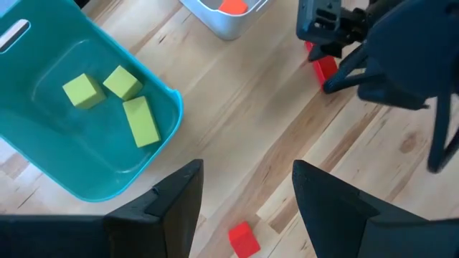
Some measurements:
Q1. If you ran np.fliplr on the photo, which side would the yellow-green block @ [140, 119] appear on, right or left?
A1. Right.

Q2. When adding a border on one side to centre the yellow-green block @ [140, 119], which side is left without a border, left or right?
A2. Right.

